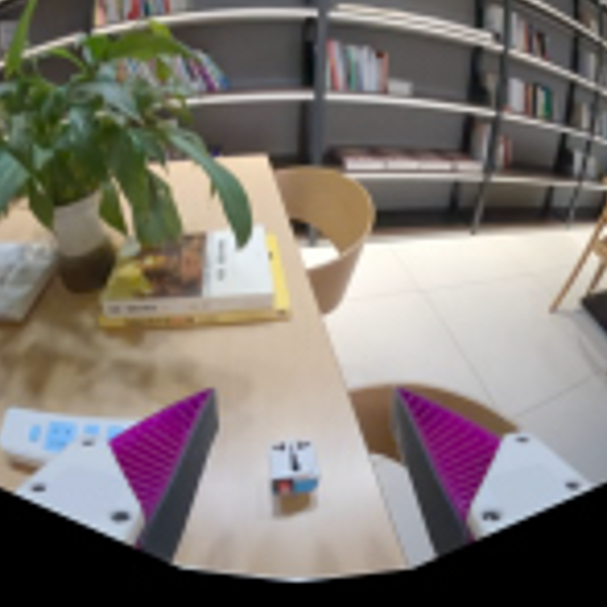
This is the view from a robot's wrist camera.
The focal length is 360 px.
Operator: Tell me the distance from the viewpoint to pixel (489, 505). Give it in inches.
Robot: Approximately 2.9in.
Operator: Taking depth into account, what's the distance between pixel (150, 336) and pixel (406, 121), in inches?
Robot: Approximately 81.2in.
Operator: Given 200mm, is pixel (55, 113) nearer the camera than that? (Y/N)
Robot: N.
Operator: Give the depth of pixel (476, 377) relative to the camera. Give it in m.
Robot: Approximately 1.284m.
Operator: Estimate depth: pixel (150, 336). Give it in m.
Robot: Approximately 0.392m.
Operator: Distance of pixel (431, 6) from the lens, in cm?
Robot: Approximately 144.0cm.
